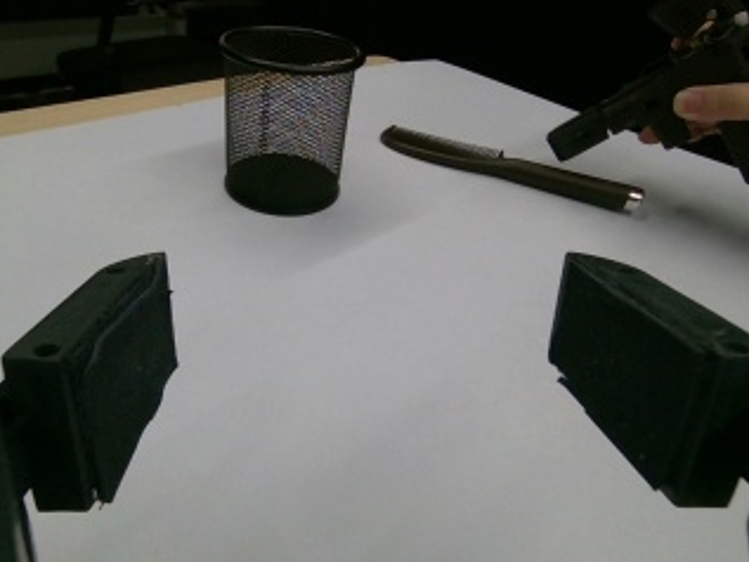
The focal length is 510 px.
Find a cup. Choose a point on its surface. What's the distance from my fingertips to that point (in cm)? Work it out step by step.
Where the fingertips would meet: pixel (376, 292), depth ≈ 11.2 cm
Cup: pixel (277, 183), depth ≈ 33.4 cm
Ahead = object depth - fingertip depth = 33.4 - 11.2 = 22.2 cm
Right of the fingertips ≈ -4.4 cm
Down from the fingertips ≈ -6.7 cm
Straight-line distance = √(ahead² + right² + down²) = √(22.2² + (-4.4)² + (-6.7)²) = 23.6 cm
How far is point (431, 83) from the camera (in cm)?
61.5
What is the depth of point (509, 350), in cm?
27.2
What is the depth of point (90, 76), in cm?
108.8
